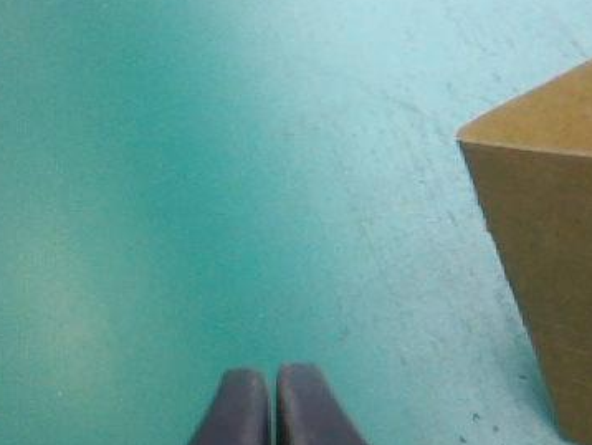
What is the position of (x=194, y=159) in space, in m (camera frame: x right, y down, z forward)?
(-0.062, -0.039, 0.497)

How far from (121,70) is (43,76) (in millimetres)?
57

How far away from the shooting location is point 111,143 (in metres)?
0.516

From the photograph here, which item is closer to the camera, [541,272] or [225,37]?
[541,272]

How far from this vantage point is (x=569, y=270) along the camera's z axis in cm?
30.1

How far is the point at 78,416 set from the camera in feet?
1.465

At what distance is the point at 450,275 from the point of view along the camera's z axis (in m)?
0.434

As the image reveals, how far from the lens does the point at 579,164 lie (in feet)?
0.857

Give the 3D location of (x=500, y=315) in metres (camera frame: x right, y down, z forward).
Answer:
(0.103, 0.047, 0.420)

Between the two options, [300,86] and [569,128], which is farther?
[300,86]

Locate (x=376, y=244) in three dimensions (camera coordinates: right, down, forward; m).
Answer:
(0.044, 0.012, 0.450)

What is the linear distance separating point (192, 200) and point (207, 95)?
7.4 cm

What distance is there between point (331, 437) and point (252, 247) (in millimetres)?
373

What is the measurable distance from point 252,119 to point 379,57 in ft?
0.283

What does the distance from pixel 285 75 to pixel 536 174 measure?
25.9cm

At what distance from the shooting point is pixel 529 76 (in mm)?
472

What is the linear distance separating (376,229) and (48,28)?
0.282 metres

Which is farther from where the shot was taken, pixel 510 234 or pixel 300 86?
pixel 300 86

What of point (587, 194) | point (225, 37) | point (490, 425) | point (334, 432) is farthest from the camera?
point (225, 37)

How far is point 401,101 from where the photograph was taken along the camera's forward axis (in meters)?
0.483

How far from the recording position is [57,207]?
505mm

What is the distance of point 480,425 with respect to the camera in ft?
1.320

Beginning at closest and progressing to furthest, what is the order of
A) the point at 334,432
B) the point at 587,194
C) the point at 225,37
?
the point at 334,432 → the point at 587,194 → the point at 225,37
